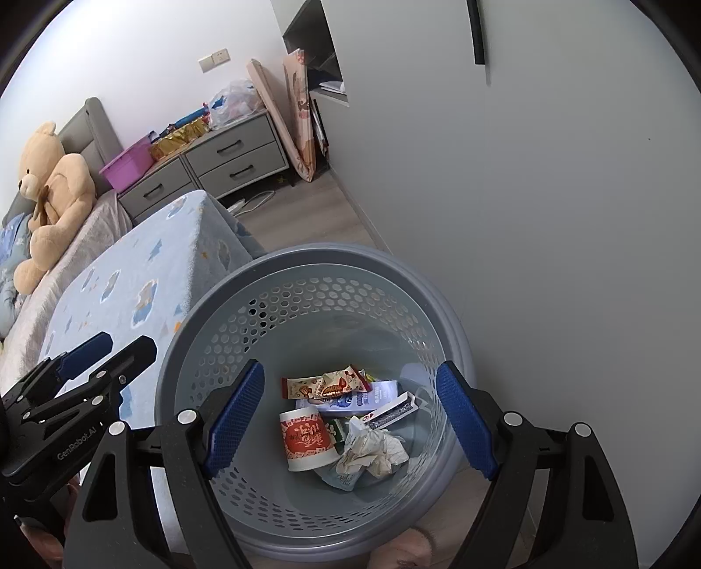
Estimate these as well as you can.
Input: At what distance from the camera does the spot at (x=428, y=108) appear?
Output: around 275 mm
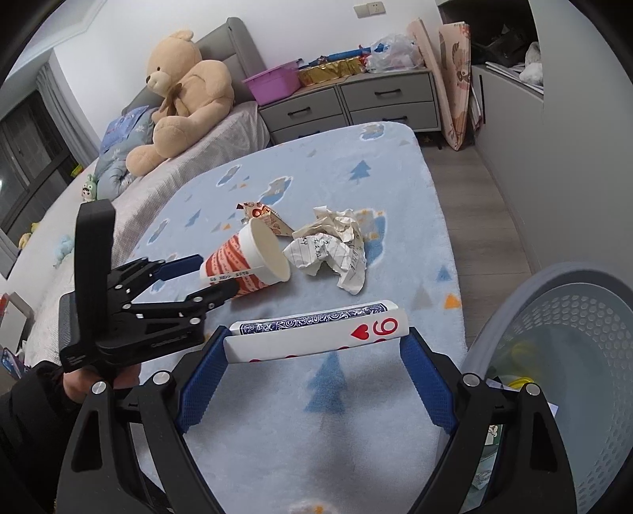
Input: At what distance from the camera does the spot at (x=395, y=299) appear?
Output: around 201 mm
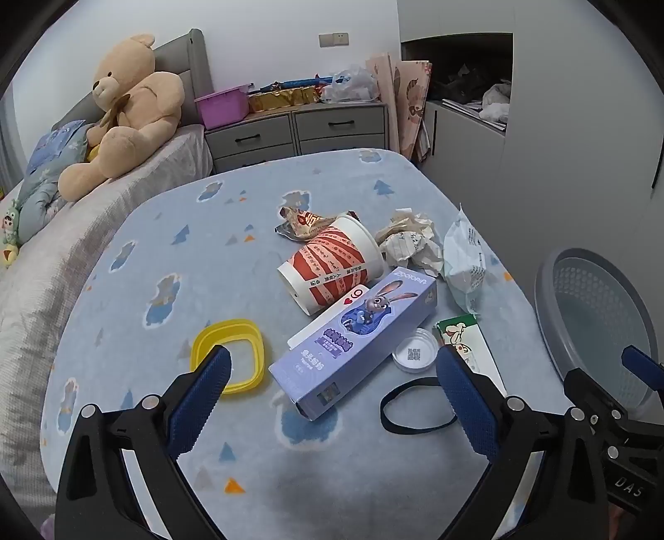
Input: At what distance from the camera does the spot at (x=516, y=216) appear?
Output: around 623 mm
